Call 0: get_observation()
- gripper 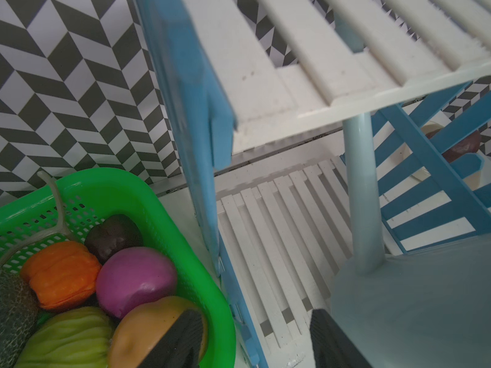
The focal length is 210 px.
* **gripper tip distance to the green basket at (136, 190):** 194 millimetres
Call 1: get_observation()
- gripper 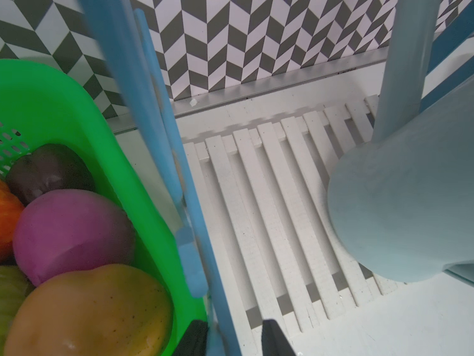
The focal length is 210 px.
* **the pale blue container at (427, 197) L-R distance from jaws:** Right by 155 millimetres
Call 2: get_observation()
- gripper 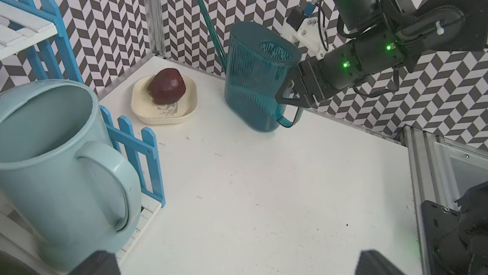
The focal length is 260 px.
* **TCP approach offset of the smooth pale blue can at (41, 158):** 105 millimetres
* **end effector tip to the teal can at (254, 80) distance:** 430 millimetres
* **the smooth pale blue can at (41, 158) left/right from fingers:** Left by 139 millimetres
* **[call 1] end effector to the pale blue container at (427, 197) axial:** 73 millimetres
